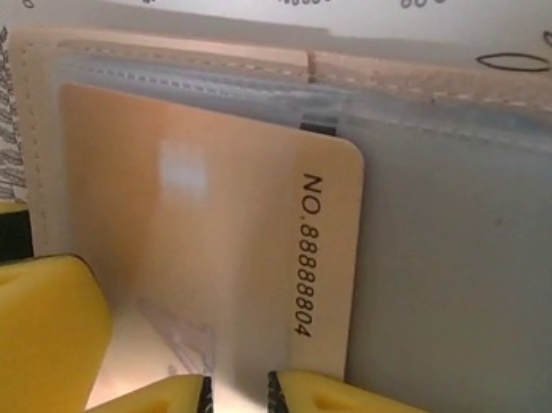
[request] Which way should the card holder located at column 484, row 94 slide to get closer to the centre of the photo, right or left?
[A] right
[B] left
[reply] B
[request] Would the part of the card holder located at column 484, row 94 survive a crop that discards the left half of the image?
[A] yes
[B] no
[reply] A
